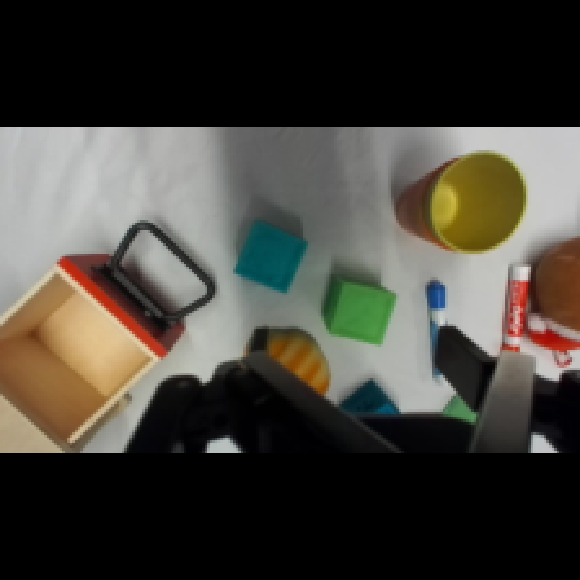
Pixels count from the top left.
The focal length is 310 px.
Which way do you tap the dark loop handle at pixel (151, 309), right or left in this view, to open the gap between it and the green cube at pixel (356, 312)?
left
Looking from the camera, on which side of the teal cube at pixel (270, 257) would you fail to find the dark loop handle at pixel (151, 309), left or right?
right
